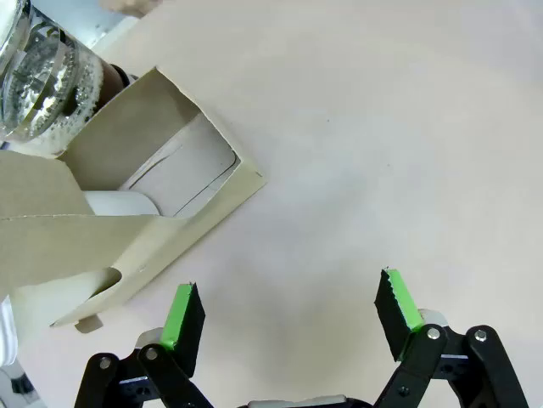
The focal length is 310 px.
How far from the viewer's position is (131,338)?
25.0cm

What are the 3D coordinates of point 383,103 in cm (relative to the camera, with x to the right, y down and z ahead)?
(9.2, -8.6, 23.1)

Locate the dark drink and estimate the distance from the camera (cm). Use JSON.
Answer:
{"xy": [113, 81], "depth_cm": 21.0}

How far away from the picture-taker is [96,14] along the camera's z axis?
0.281 m

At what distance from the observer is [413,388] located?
6.7 cm

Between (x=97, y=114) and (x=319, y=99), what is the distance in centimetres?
16.8

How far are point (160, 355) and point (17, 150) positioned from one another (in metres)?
0.363

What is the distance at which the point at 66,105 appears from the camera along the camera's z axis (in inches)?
6.66

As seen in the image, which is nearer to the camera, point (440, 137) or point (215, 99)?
point (440, 137)

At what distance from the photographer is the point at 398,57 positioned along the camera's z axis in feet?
0.757

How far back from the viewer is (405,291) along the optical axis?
0.386 feet

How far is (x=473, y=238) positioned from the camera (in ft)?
0.704

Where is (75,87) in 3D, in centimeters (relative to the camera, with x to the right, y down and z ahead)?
(-13.4, -8.2, 16.9)

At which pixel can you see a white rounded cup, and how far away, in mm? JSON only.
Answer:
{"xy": [120, 203], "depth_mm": 211}

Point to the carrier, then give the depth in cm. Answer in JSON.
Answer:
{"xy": [128, 137], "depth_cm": 20.7}

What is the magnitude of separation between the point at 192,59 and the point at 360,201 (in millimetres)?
195

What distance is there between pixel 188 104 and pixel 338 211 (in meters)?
0.143

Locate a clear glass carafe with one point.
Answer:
(38, 76)

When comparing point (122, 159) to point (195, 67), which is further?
point (195, 67)

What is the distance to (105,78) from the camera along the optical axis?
0.198 m
